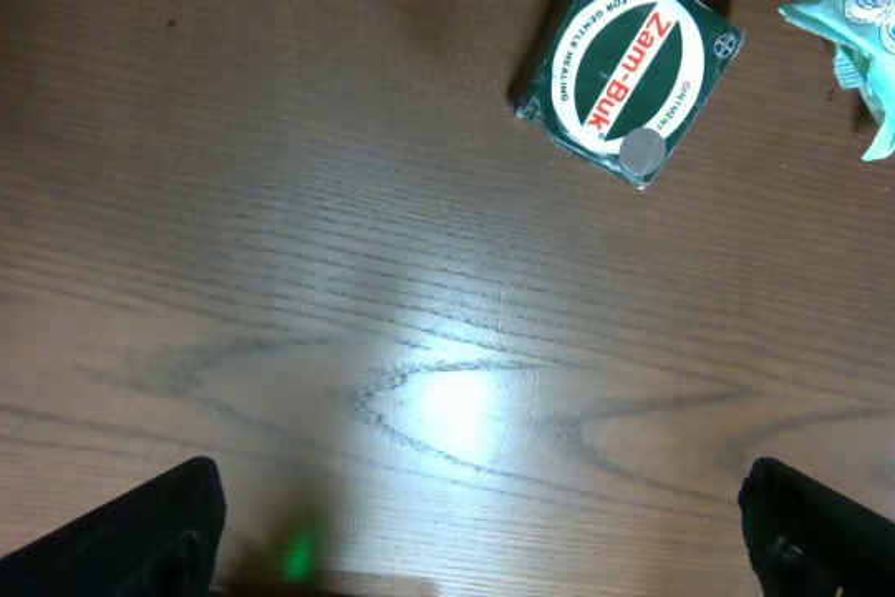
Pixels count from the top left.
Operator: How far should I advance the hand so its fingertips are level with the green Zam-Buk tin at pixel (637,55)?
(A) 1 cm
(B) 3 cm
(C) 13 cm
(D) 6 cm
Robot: C
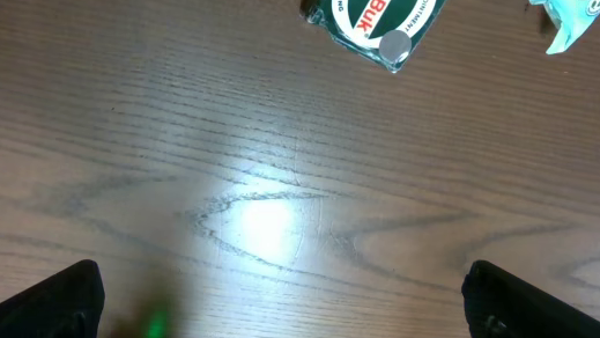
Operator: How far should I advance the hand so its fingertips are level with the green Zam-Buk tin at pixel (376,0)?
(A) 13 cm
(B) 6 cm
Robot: A
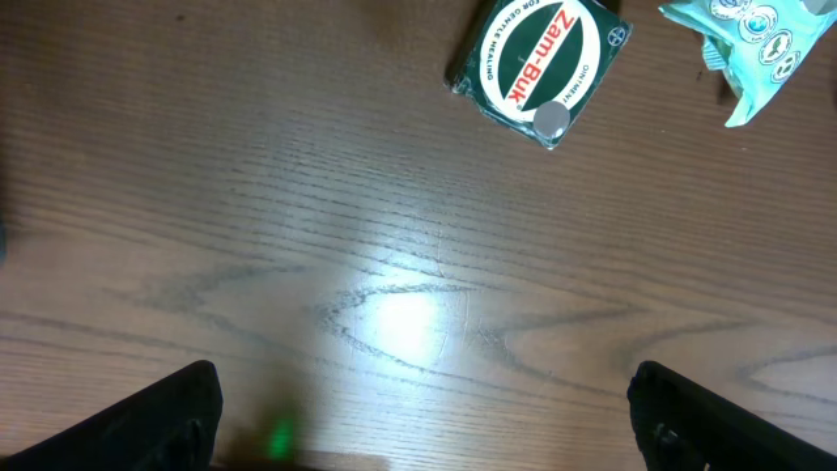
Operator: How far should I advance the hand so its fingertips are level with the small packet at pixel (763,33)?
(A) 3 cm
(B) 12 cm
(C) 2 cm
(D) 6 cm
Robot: B
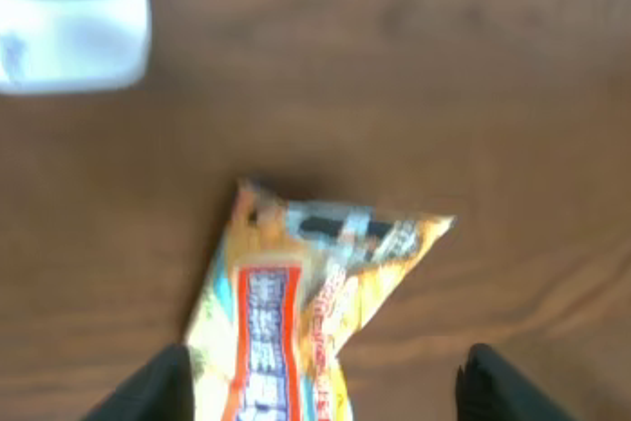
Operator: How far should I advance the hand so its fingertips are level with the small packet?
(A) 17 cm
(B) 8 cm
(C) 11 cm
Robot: A
